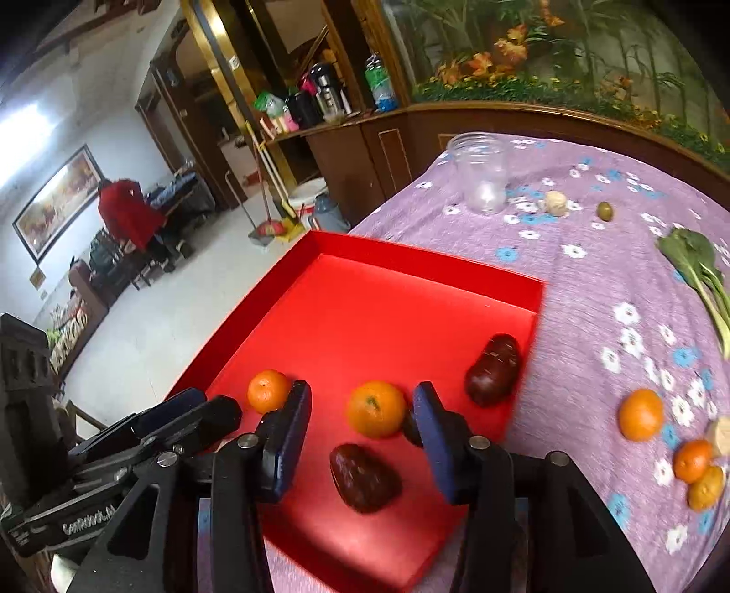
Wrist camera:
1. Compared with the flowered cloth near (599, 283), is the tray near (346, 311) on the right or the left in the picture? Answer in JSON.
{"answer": "left"}
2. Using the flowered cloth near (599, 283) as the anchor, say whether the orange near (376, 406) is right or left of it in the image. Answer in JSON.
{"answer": "left"}
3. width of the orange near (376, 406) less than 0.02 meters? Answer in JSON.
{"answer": false}
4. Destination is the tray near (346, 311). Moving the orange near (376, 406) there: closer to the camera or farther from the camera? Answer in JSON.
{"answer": "farther"}
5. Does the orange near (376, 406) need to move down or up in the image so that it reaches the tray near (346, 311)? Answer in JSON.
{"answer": "up"}
